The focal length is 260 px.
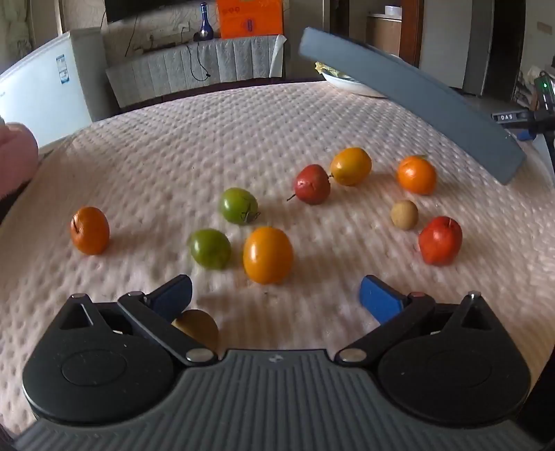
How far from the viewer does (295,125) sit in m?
0.330

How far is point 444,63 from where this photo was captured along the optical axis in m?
2.030

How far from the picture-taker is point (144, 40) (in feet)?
4.937

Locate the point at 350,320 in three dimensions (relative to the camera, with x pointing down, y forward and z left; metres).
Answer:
(0.059, 0.136, -0.042)

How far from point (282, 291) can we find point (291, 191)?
0.326 ft

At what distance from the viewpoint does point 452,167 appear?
0.245m

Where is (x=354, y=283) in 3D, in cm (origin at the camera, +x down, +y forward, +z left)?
(4.2, 15.5, -4.9)

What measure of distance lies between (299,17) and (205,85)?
3.202 feet

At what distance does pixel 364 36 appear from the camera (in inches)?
109.73

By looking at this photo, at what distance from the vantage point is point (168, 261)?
6.89 inches

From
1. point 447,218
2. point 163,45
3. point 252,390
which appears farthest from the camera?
point 163,45

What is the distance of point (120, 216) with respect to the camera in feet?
0.700

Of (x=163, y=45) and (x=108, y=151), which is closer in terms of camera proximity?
(x=108, y=151)

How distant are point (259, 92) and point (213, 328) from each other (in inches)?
17.40

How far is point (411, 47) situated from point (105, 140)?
282.9cm

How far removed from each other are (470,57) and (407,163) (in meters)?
3.408

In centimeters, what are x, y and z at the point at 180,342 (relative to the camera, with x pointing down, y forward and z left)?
(3.6, 6.5, 2.8)

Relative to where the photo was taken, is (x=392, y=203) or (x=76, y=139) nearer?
(x=392, y=203)

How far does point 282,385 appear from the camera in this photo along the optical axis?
4.9 cm

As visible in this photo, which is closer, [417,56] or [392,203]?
[392,203]

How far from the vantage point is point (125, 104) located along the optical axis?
1489mm

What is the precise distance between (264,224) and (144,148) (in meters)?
0.230

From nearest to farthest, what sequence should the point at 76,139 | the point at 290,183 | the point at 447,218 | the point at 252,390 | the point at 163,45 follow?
1. the point at 252,390
2. the point at 447,218
3. the point at 290,183
4. the point at 76,139
5. the point at 163,45
